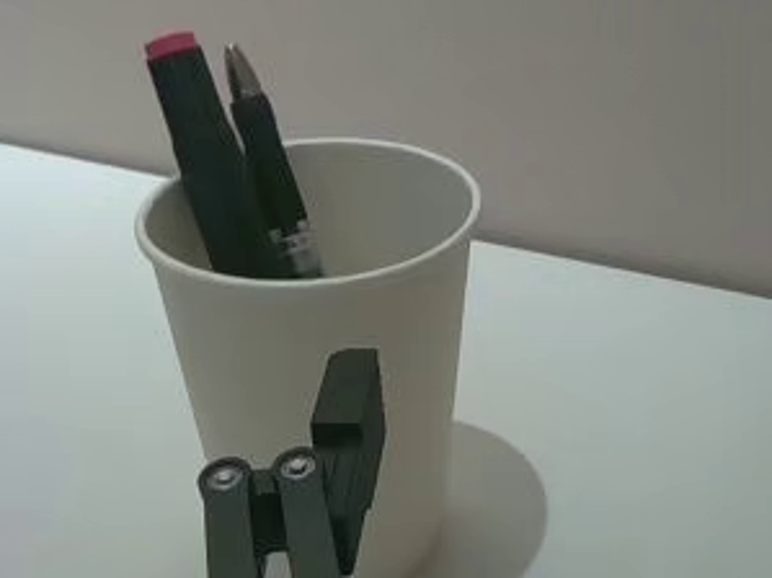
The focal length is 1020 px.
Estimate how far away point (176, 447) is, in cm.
34.5
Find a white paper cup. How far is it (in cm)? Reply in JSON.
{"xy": [396, 205], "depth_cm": 30.2}
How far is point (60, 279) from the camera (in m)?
0.447
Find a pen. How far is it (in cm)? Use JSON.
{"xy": [218, 179], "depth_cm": 27.1}
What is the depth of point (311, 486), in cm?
14.9
